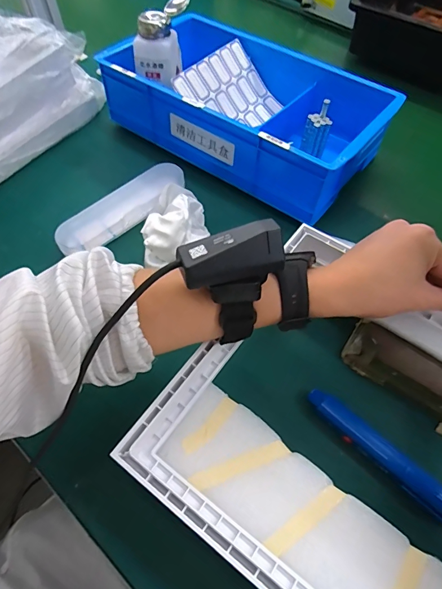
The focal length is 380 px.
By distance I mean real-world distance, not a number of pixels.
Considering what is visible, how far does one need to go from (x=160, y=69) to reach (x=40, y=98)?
16.5 centimetres

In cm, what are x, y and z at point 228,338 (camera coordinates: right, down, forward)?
(0.6, 3.5, 30.4)

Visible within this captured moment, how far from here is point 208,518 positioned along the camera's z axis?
268 millimetres

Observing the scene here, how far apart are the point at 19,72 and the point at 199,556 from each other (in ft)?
1.822

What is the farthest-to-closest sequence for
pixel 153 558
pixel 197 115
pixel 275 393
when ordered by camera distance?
pixel 197 115 → pixel 275 393 → pixel 153 558

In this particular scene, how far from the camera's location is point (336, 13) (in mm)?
679

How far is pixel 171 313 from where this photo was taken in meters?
0.270

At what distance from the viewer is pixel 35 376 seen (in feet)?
0.844

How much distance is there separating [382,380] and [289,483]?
0.136 m

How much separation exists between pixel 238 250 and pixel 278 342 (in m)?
0.151

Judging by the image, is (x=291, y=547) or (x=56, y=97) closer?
(x=291, y=547)

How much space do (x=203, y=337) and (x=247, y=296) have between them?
51 mm

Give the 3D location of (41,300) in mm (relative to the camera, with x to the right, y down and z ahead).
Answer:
(-117, 4, 247)

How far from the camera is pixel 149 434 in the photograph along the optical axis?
0.983ft

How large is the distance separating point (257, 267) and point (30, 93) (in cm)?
42.6

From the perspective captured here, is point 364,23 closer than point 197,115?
No

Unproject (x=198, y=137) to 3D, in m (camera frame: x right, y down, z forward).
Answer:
(-0.028, -0.194, 0.470)

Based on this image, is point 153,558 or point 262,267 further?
point 153,558

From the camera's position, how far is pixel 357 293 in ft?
0.941

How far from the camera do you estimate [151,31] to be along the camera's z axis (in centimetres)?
45.9

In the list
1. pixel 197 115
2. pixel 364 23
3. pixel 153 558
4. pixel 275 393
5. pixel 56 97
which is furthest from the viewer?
pixel 364 23

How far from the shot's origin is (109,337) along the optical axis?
258 millimetres

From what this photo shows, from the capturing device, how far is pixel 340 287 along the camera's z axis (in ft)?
0.932
